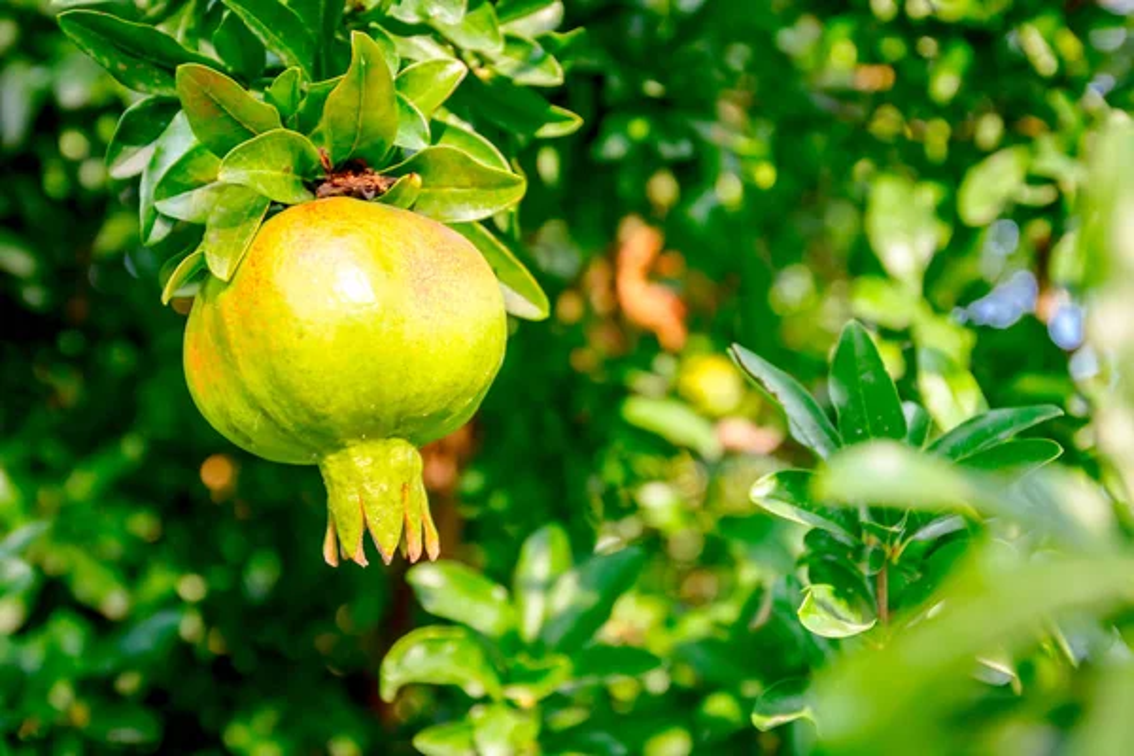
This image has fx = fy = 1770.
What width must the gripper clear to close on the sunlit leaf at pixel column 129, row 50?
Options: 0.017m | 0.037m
0.017m
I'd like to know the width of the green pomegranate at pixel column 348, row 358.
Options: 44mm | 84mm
84mm
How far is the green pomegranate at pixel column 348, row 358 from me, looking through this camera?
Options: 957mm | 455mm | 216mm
455mm
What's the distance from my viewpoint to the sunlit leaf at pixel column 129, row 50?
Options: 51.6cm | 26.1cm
51.6cm
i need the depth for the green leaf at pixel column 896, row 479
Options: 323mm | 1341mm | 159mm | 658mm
323mm
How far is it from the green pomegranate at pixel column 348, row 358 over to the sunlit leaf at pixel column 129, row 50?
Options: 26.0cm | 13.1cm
13.1cm
